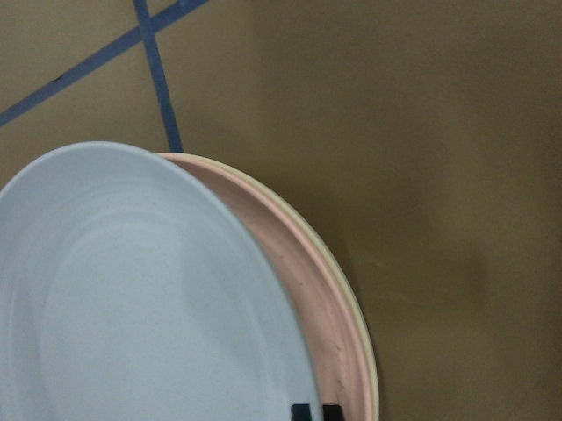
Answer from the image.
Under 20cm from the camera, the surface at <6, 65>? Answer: no
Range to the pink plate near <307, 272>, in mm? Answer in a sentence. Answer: The pink plate near <307, 272> has a depth from the camera of 191mm.
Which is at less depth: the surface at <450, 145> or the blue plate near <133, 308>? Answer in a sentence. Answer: Of the two, the surface at <450, 145> and the blue plate near <133, 308>, the one nearest the camera is the surface at <450, 145>.
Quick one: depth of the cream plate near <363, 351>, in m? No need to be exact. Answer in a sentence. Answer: Measured from the camera, the cream plate near <363, 351> is 0.18m away.
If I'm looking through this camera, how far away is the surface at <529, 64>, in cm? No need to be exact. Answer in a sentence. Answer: The surface at <529, 64> sits 16cm from the camera.
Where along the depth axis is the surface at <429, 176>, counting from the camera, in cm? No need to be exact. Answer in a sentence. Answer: The depth of the surface at <429, 176> is 18cm.
